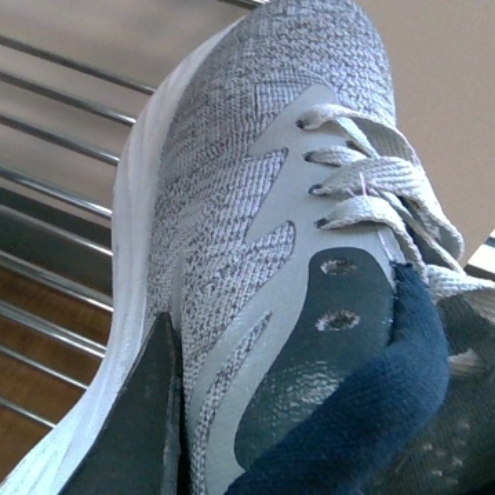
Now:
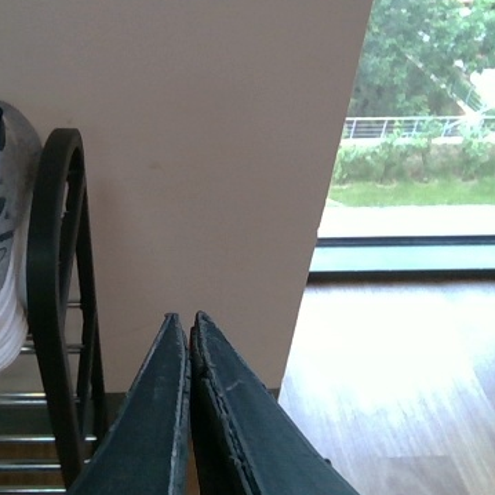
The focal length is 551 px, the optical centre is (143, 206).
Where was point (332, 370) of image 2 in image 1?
hidden
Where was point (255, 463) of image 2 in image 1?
on the gripper
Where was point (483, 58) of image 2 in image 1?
out of view
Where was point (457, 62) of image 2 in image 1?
out of view
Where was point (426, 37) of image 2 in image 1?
out of view
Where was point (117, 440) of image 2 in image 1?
on the gripper
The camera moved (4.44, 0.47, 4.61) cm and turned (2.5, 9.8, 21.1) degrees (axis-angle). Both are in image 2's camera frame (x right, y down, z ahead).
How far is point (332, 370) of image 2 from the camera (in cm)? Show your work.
In image 1: hidden, so can't triangulate
Depth ≈ 95.4 cm
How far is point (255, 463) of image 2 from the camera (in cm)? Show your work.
In image 1: it moves with the camera, so can't triangulate
Depth ≈ 6.4 cm
